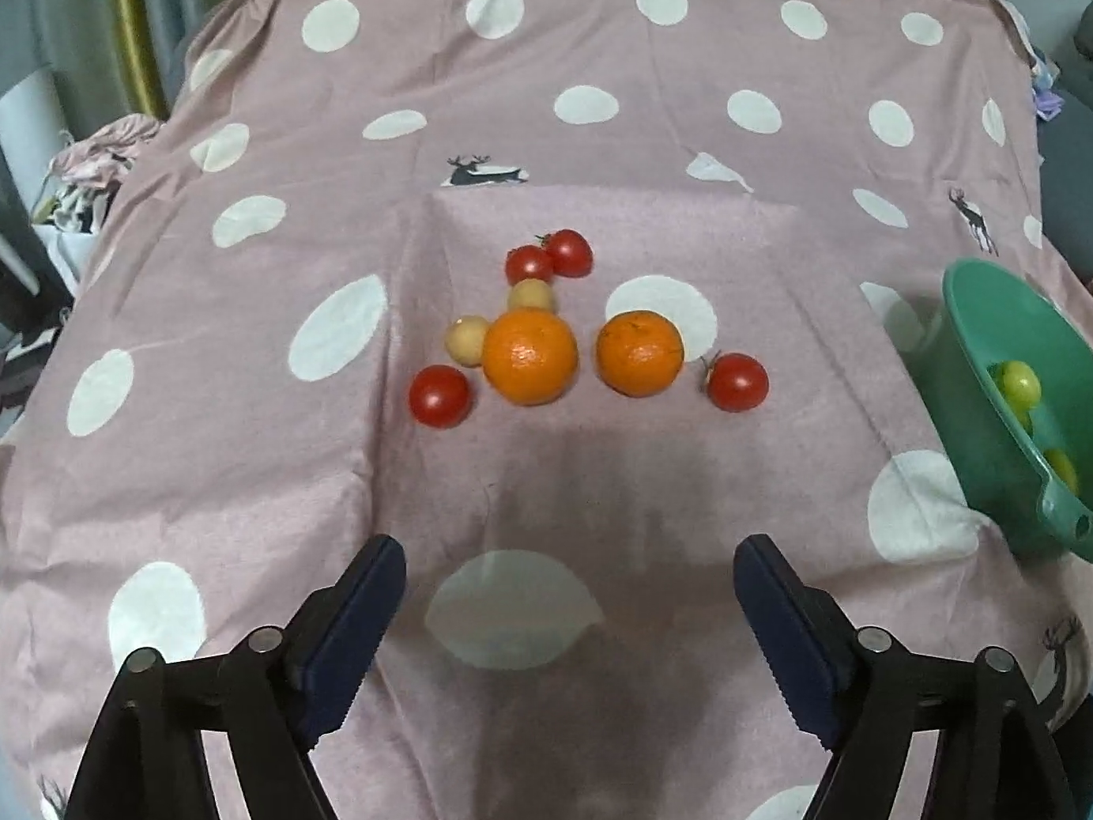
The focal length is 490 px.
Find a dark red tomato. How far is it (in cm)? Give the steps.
Location: (441, 400)
Opposite edges: (440, 364), (440, 428)
Apparent size = 428 - 364 = 64 px
True size ≈ 2.9 cm
Depth = focal length · true size / apparent size = 490 · 2.9 / 64 = 22.2 cm
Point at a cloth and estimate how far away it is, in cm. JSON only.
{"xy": [568, 715], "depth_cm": 13.5}
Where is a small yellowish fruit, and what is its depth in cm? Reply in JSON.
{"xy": [463, 340], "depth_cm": 23.7}
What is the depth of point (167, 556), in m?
0.165
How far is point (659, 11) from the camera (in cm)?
42.9
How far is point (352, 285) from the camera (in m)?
0.253
